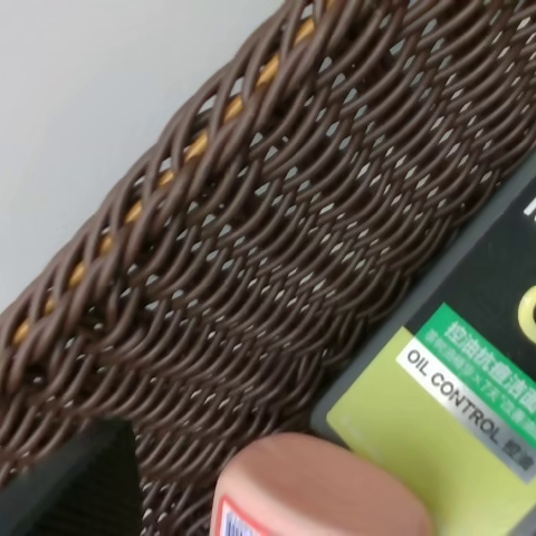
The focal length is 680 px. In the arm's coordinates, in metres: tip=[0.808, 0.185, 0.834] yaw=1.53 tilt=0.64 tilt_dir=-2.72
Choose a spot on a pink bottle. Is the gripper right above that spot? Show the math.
Pink bottle: pixel (322, 491)
Going straight down, the gripper lands at: (412, 422)
Gap right in the image: about -0.016 m
Gap up in the image: about -0.014 m
Image right, in the arm's axes = (cos(yaw), sin(yaw)) = (cos(1.53), sin(1.53)) = (0.041, 0.999)
Image up, in the arm's axes = (-sin(yaw), cos(yaw)) = (-0.999, 0.041)
Move = gap right * image right + gap up * image up = -0.016 * (0.041, 0.999) + (-0.014) * (-0.999, 0.041) = (0.013, -0.017) m
Goal = tip + move = (0.808, 0.185) + (0.013, -0.017) = (0.821, 0.168) m
Distance to move = sqrt(0.013^2 + (-0.017)^2) = 0.021 m
Lined up (within 0.02 m)? 0.021 >= 0.02, so no
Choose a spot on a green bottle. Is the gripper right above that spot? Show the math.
Green bottle: pixel (499, 370)
Going straight down, the gripper lands at: (412, 422)
Gap right in the image: about 0.021 m
Gap up in the image: about 0.013 m
Image right, in the arm's axes = (cos(yaw), sin(yaw)) = (cos(1.53), sin(1.53)) = (0.041, 0.999)
Image up, in the arm's axes = (-sin(yaw), cos(yaw)) = (-0.999, 0.041)
Move = gap right * image right + gap up * image up = 0.021 * (0.041, 0.999) + 0.013 * (-0.999, 0.041) = (-0.012, 0.022) m
Goal = tip + move = (0.808, 0.185) + (-0.012, 0.022) = (0.796, 0.207) m
Distance to move = sqrt((-0.012)^2 + 0.022^2) = 0.025 m
Lined up (within 0.02 m)? 0.025 >= 0.02, so no
